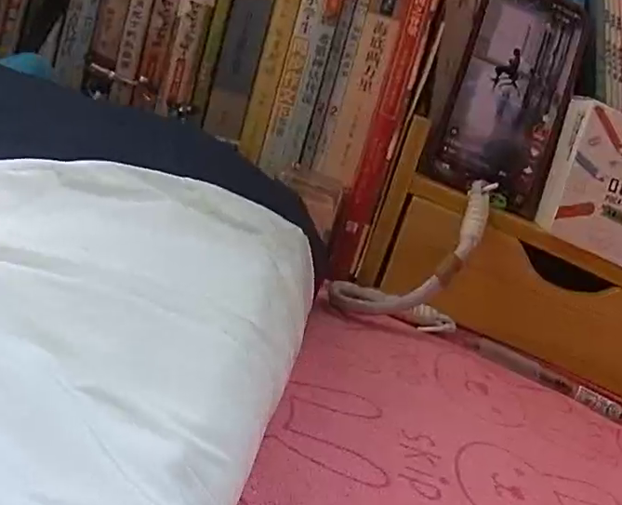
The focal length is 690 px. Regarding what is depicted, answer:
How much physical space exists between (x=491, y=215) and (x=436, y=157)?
0.190 feet

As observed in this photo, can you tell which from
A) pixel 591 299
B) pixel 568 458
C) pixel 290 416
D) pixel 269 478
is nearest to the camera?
pixel 269 478

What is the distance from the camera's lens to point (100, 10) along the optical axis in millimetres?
471

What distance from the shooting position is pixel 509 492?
29.1cm

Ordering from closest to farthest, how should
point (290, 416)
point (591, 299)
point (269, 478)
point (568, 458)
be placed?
point (269, 478), point (290, 416), point (568, 458), point (591, 299)

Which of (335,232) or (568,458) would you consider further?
(335,232)

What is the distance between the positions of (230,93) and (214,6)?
0.218 feet

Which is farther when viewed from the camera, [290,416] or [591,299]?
[591,299]

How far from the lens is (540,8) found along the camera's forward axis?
1.544ft

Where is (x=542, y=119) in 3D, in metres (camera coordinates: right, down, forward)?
(0.166, -0.100, 0.476)

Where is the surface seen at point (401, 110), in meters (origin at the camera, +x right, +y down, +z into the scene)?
(0.060, -0.094, 0.450)

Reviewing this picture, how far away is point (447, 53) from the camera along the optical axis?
19.40 inches

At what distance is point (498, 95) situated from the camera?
0.477 m

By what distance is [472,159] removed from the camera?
48.0 centimetres

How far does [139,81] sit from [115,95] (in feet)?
0.066

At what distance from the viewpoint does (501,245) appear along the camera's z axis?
451 mm

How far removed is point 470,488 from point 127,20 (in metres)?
0.380

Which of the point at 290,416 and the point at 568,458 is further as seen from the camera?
the point at 568,458

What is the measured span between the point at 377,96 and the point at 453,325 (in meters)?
0.159

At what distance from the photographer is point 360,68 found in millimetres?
473

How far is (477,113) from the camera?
1.571 ft

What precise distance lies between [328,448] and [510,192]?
27.6cm

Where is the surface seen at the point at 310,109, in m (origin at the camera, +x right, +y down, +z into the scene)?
(0.002, -0.101, 0.488)
